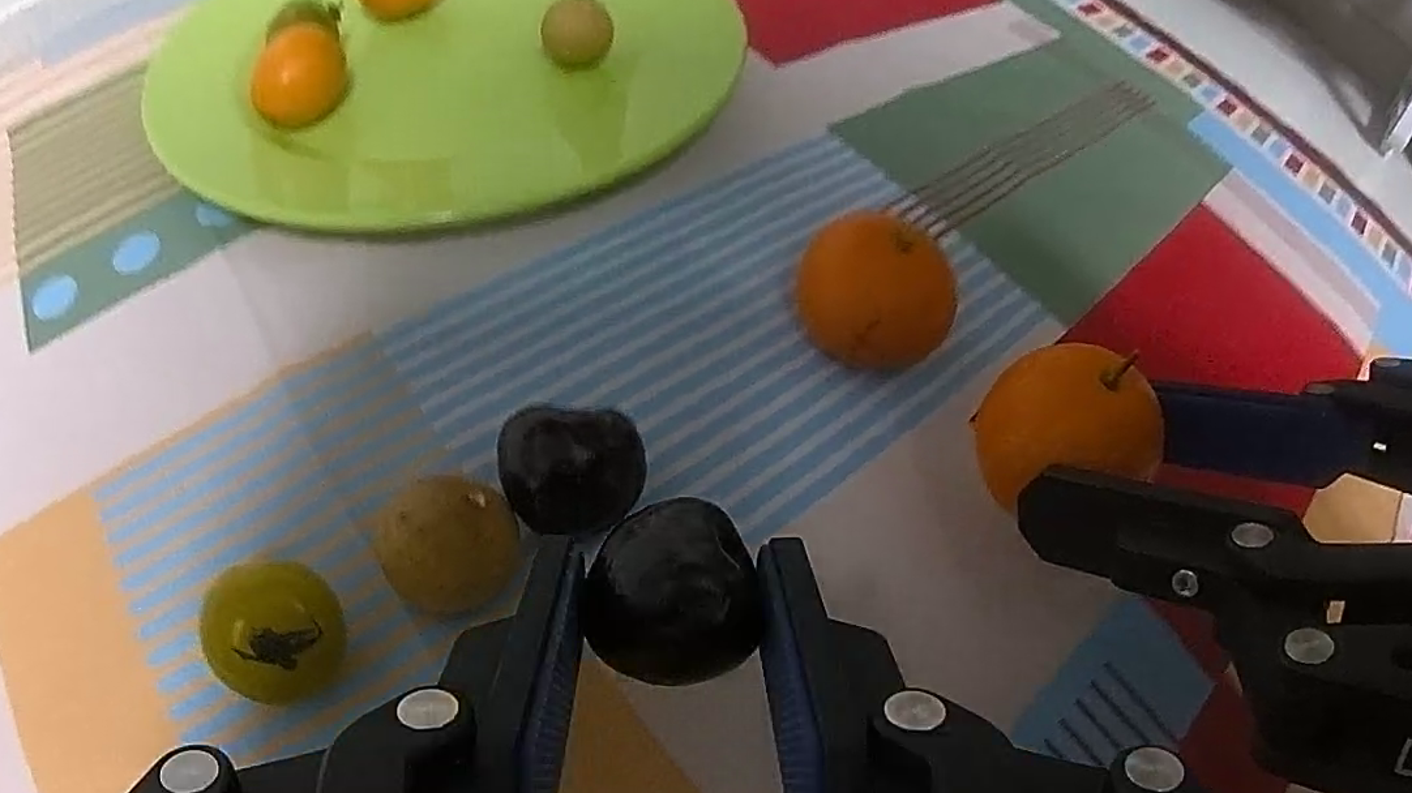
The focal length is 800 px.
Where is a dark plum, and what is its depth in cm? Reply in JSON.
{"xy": [667, 604], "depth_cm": 10.4}
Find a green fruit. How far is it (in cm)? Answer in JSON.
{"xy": [269, 616], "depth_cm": 12.6}
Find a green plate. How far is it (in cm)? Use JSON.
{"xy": [457, 121], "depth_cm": 24.5}
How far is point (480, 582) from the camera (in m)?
0.144
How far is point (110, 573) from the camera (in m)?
0.147
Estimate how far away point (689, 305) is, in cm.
21.2
